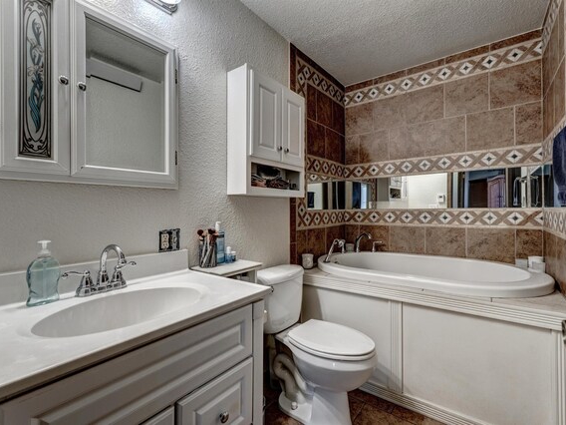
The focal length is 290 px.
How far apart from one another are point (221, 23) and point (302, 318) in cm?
205

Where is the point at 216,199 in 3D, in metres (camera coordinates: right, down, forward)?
(-0.39, -0.08, 1.67)

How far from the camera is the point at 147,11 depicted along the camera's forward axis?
4.39ft

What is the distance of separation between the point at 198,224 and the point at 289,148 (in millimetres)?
817

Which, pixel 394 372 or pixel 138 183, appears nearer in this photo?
pixel 138 183

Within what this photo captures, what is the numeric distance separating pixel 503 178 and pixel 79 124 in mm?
2731

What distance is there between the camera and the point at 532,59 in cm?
213

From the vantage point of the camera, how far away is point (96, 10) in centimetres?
113

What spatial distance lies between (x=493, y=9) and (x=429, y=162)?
1.10 metres

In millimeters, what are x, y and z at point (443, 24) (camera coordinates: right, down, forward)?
(1140, -1331, 2034)

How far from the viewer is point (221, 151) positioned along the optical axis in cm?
170

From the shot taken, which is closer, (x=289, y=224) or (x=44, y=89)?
(x=44, y=89)

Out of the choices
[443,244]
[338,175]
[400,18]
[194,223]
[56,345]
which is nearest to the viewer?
[56,345]

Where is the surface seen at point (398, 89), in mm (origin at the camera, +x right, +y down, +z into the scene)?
(1081, -1157, 2696)

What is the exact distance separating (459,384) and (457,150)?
176 centimetres

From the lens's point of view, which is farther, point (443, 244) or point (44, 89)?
point (443, 244)

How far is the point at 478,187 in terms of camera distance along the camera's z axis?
232 centimetres

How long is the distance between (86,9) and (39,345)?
46.9 inches

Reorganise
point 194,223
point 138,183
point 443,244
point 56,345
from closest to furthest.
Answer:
point 56,345 < point 138,183 < point 194,223 < point 443,244

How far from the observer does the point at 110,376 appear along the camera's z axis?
680mm

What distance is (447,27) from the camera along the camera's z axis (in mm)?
2067

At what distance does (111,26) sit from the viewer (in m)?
1.19

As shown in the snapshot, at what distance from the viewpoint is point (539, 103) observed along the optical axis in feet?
6.93
